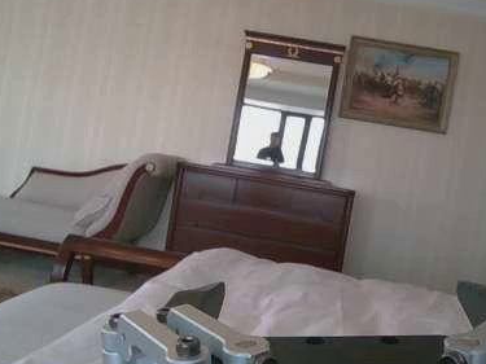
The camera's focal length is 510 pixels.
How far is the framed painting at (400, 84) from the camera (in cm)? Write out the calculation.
Physical size ≈ 78.5 cm
Edges: (344, 76), (452, 93)
Size in pixels = sqrt((452 - 344)^2 + (93 - 76)^2) = 109 px
Distance from the camera = focal length * physical size / size in pixels = 510 * 78.5 / 109 = 367.3 cm
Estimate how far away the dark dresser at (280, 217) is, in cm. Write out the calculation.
Physical size ≈ 111.7 cm
Edges: (173, 207), (348, 224)
Size in pixels = sqrt((348 - 173)^2 + (224 - 207)^2) = 176 px
Distance from the camera = focal length * physical size / size in pixels = 510 * 111.7 / 176 = 323.7 cm
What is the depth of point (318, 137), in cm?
367.5
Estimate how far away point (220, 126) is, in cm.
369.6
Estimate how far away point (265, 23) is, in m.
3.695
